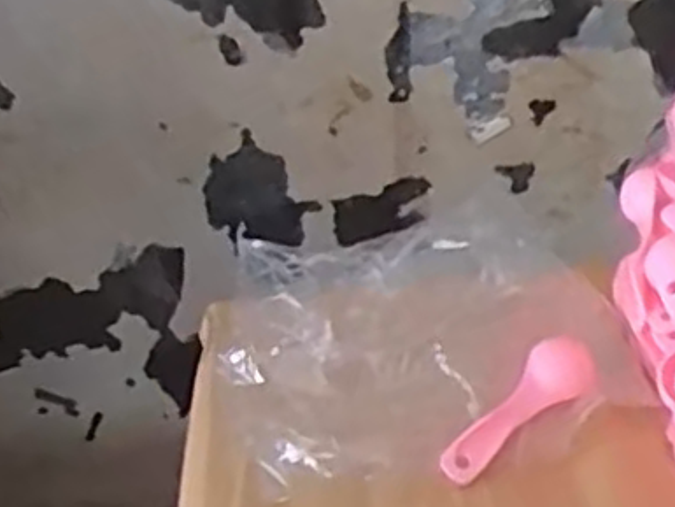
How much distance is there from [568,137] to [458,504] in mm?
748

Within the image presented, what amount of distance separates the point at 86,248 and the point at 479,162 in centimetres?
50.9

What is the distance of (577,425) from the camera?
0.56 metres

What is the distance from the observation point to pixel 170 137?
1210mm

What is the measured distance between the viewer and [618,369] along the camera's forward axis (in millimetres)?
568

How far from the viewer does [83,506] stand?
1654 millimetres

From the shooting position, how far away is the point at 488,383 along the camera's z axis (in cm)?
56.3

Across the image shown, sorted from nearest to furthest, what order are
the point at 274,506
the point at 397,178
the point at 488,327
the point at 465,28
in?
the point at 274,506
the point at 488,327
the point at 465,28
the point at 397,178

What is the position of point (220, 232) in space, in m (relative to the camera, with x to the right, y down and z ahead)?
(-0.147, -0.026, 1.293)

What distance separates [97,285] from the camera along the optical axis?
4.465 feet

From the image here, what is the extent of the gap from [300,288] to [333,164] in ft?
1.88

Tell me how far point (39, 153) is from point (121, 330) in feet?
0.96

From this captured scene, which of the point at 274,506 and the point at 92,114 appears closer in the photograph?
the point at 274,506

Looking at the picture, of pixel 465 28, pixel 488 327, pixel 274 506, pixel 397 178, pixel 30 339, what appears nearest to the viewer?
pixel 274 506

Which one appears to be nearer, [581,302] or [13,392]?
[581,302]

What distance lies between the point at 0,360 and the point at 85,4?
58.0cm

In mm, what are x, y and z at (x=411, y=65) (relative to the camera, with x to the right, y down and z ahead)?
(81, -207, 1141)

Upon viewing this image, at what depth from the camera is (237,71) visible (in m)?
1.16

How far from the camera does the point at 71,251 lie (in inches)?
52.28

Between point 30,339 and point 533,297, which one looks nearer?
point 533,297

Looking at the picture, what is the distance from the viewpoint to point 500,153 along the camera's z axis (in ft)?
3.97

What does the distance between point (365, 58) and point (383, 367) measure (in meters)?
0.64

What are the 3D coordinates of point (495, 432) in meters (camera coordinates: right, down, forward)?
(0.083, 0.094, 0.550)
